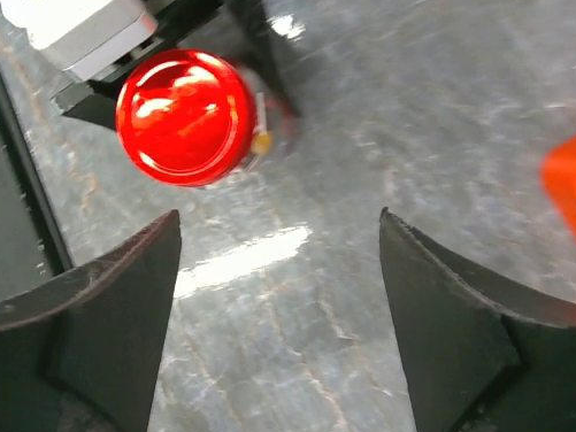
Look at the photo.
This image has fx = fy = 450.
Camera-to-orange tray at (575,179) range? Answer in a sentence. As far as I can tell, the orange tray at (575,179) is 25.7cm from the camera.
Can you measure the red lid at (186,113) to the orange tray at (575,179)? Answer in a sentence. Between the red lid at (186,113) and the orange tray at (575,179), the distance is 22.1cm.
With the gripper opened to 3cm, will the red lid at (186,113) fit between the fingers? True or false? false
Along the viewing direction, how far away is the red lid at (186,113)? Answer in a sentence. Along the camera's viewing axis, the red lid at (186,113) is 20.4cm out.
